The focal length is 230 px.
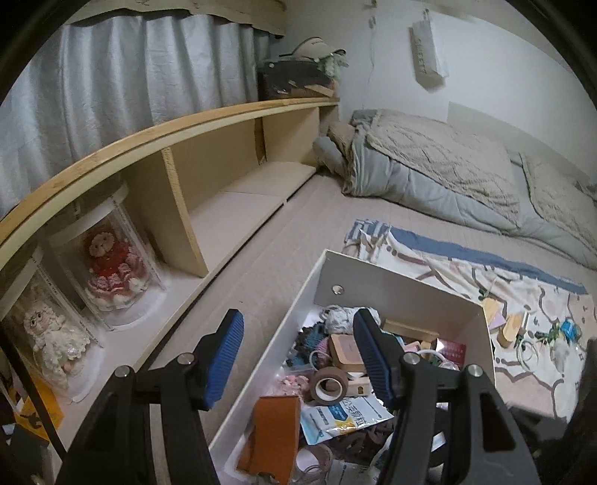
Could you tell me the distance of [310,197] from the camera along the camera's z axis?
2.343ft

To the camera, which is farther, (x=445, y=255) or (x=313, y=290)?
(x=445, y=255)

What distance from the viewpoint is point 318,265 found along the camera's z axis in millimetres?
284

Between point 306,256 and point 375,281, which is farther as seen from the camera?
point 306,256

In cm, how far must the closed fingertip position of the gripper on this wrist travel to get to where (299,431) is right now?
15.3

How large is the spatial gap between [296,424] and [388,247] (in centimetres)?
39.3

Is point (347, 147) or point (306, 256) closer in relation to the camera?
point (306, 256)

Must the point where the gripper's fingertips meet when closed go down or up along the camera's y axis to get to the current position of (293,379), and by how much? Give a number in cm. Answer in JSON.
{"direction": "down", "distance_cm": 11.6}

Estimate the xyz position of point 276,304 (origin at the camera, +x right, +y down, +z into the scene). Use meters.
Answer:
(-0.035, 0.085, 0.396)

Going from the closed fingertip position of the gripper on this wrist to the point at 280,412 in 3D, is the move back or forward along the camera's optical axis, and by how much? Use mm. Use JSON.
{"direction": "forward", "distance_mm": 62}

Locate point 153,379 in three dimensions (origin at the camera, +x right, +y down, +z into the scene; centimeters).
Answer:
(-5.3, 4.6, 6.4)

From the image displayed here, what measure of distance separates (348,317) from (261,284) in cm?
19.8

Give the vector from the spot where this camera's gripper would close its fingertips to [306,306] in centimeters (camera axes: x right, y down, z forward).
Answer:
(1.4, 3.4, 17.8)

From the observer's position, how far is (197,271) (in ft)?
1.298

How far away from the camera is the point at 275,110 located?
0.483 metres

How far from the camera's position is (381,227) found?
0.571 meters

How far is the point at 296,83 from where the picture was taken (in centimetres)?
78.6

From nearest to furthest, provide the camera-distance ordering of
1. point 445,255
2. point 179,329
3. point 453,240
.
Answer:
1. point 179,329
2. point 445,255
3. point 453,240

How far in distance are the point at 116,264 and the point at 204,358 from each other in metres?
0.366

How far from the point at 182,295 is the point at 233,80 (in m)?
0.816

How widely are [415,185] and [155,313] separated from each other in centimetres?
78.0

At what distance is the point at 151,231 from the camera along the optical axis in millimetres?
384

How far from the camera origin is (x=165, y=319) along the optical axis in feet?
1.088

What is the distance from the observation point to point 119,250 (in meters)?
0.320

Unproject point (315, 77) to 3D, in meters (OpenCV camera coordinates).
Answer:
(0.078, -0.750, 0.745)

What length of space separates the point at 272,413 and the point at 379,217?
0.587 metres

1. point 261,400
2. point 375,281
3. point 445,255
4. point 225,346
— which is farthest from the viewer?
point 445,255
